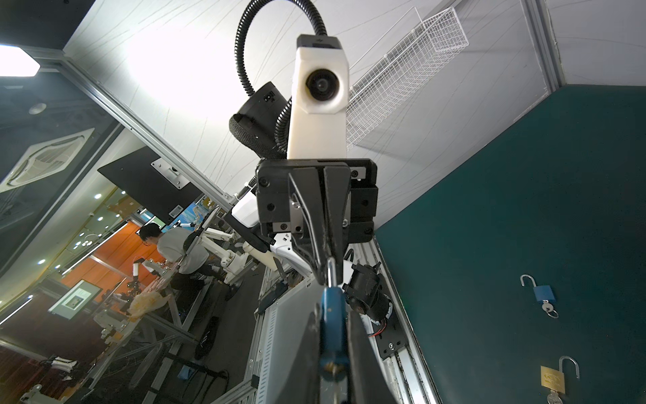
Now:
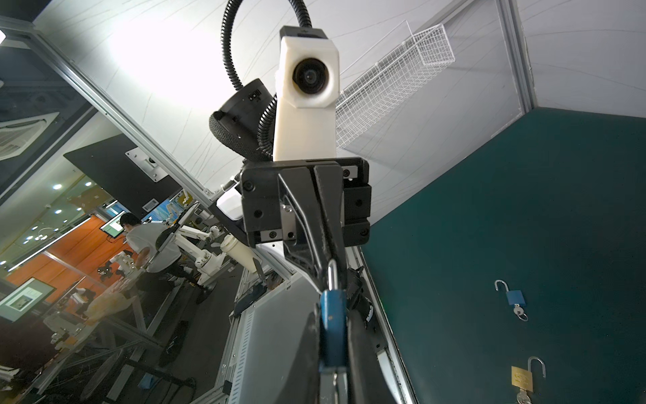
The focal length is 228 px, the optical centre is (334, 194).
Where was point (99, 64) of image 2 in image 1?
[121, 83]
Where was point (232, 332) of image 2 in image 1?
[258, 329]
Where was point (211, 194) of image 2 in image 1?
[230, 198]
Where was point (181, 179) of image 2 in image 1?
[202, 186]
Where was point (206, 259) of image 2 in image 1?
[230, 259]
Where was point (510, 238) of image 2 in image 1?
[537, 229]
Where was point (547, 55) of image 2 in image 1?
[574, 27]
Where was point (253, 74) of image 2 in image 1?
[263, 77]
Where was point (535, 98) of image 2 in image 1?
[563, 75]
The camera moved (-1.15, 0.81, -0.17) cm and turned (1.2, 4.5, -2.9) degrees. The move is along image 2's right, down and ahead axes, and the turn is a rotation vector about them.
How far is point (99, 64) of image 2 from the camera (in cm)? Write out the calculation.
In image 1: (121, 83)
Lens distortion: small, but non-square pixels can throw off triangulation
Depth ≈ 56.5 cm
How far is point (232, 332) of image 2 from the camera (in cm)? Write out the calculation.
In image 1: (258, 329)
Lens distortion: small, but non-square pixels can throw off triangulation
Depth ≈ 85.0 cm
